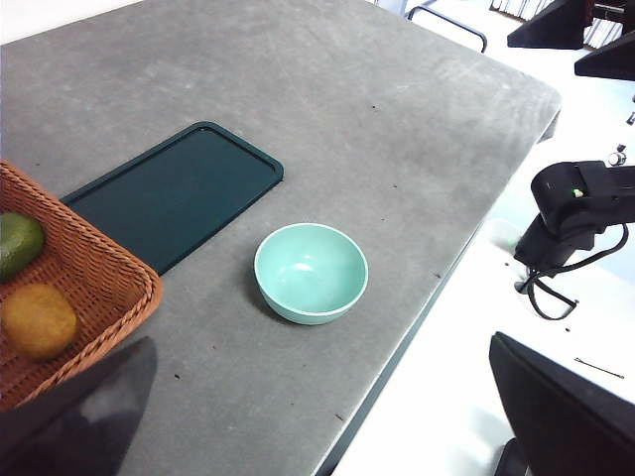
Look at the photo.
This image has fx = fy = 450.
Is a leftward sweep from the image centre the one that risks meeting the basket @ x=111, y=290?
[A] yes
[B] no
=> [A]
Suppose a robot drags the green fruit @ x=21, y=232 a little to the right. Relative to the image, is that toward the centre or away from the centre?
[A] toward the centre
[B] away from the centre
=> [A]
